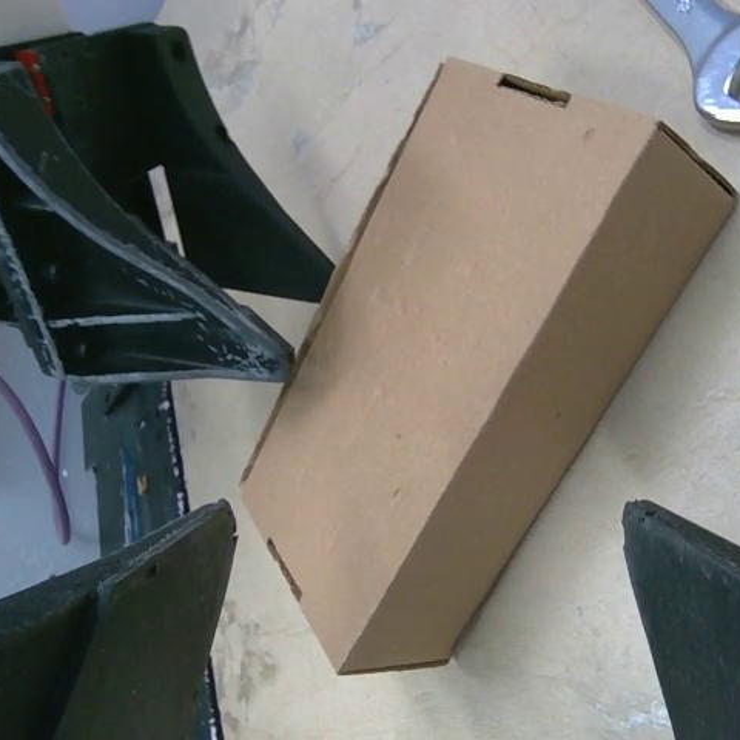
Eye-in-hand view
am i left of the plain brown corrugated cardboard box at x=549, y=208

yes

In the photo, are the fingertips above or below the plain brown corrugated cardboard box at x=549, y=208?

below

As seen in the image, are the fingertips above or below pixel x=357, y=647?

above

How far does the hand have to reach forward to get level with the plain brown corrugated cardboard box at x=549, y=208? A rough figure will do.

75 millimetres

